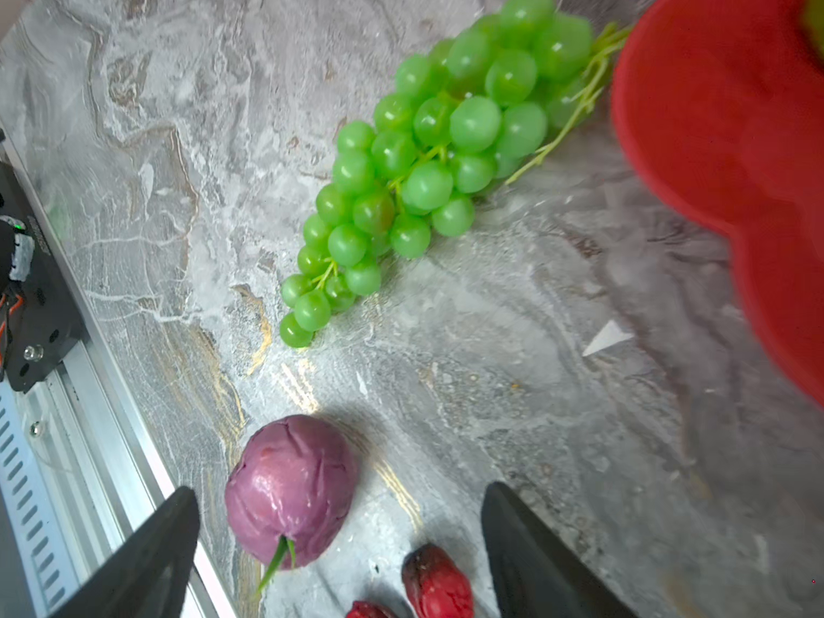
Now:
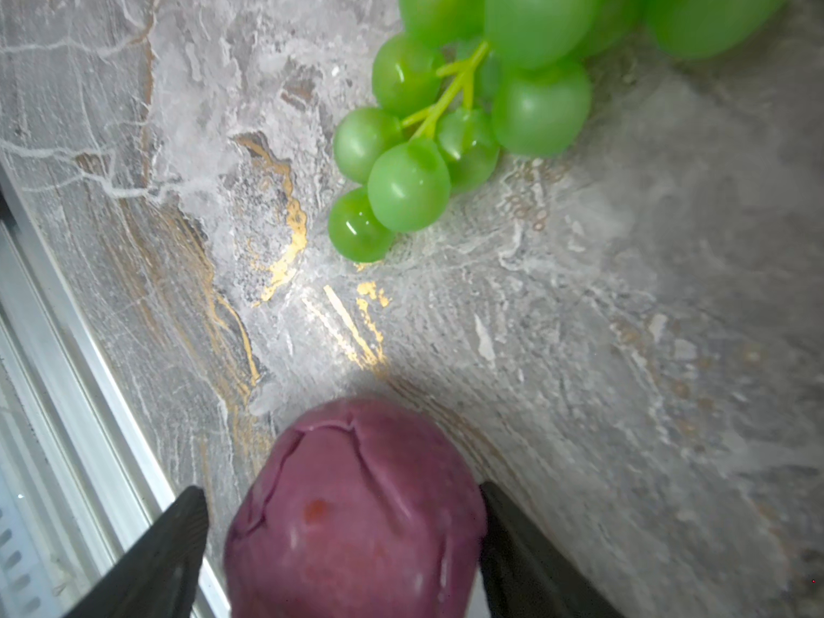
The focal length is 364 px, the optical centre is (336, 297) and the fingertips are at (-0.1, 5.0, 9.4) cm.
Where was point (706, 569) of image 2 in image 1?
[474, 493]
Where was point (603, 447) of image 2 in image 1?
[421, 434]
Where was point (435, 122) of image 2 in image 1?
[324, 282]
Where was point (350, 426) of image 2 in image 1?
[285, 422]
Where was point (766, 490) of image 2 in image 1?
[490, 444]
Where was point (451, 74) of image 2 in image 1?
[329, 261]
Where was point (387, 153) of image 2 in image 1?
[302, 296]
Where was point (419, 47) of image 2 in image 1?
[314, 248]
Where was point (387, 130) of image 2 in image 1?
[304, 284]
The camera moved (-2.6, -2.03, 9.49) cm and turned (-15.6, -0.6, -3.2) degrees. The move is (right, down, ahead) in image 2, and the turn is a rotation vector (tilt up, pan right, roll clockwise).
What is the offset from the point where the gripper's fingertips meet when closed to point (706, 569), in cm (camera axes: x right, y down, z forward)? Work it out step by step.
Same point in image 1: (474, 493)
Lens distortion: small
Without the rotation = (474, 493) rotated by (15.6, 0.6, 3.2) degrees = (457, 386)
Shift in x = 457 - 706 = -249 px
Pixels from centre = 457 - 336 = 121 px
Depth = (focal length * move right - pixels from centre * move ahead) / shift = (364 * (-2.6) - 121 * 9.49) / (-249) = (-946.4 - 1148.29) / (-249) = -2094.69 / (-249) = 8.4 cm
Right of the camera ~ 8.6 cm
Down from the camera ~ 5.9 cm
From the fingertips = (right, down, depth) - fingertips = (8.6, 5.9, 8.4) - (-0.1, 5.0, 9.4) = (8.7, 0.9, -1.0) cm
Between the fingers? no
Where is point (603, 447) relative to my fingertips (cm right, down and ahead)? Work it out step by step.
Same point in image 1: (421, 434)
Lens distortion: small
Without the rotation = (421, 434) rotated by (15.6, 0.6, 3.2) degrees = (415, 333)
Shift in x = 415 - 603 = -188 px
Pixels from centre = 415 - 336 = 79 px
Depth = (focal length * move right - pixels from centre * move ahead) / shift = (364 * (-2.6) - 79 * 9.49) / (-188) = (-946.4 - 749.71) / (-188) = -1696.11 / (-188) = 9.0 cm
Right of the camera ~ 6.7 cm
Down from the camera ~ 3.5 cm
From the fingertips = (right, down, depth) - fingertips = (6.7, 3.5, 9.0) - (-0.1, 5.0, 9.4) = (6.8, -1.5, -0.4) cm
Between the fingers? no
